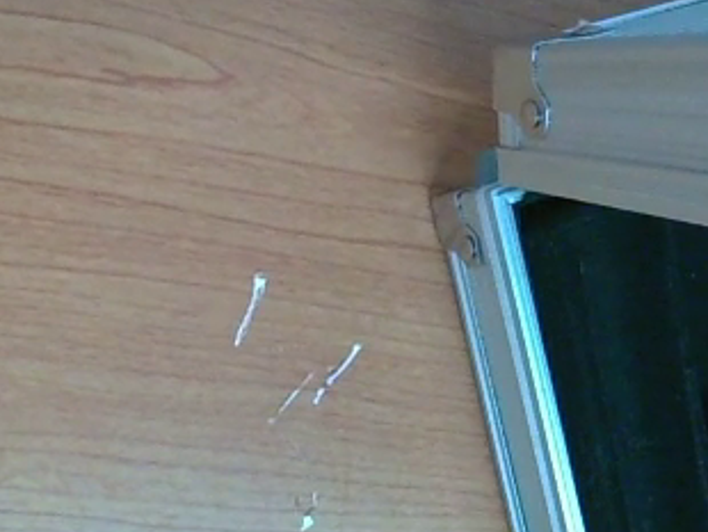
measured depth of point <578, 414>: 23.7 cm.
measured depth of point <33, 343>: 20.6 cm.
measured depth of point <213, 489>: 22.7 cm.
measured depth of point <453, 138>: 24.9 cm.
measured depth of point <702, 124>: 16.2 cm.
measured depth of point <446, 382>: 25.2 cm.
